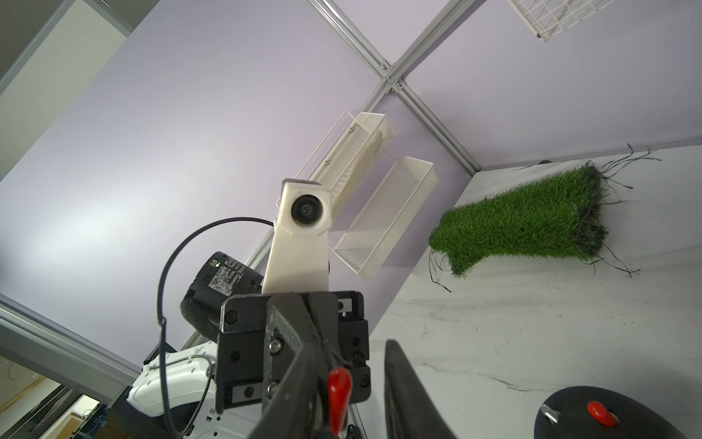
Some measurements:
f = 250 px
How much more forward travel do the fingers need to be level with the bare screw located at 276,343?
Answer: roughly 32 mm
Which side of the fingers is the bare screw located at 276,343 on, and how far over?
Answer: left 41 mm
